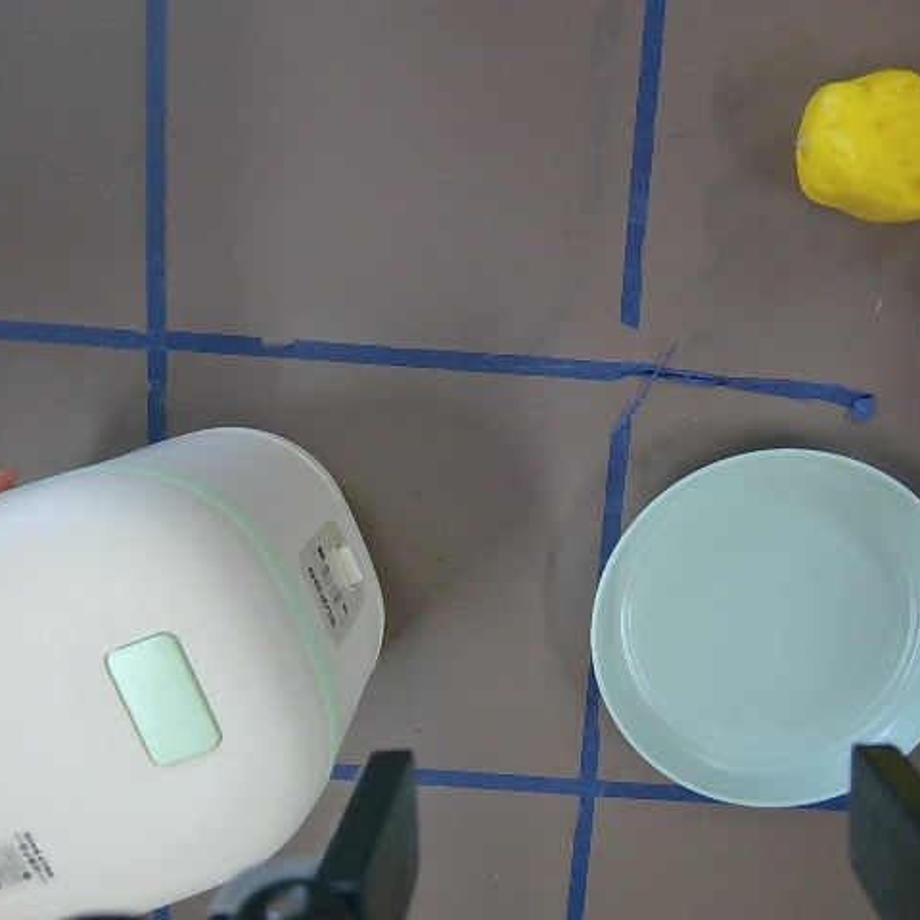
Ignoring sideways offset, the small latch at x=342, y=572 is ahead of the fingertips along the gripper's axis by 234 millimetres.
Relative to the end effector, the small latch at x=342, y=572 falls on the left.
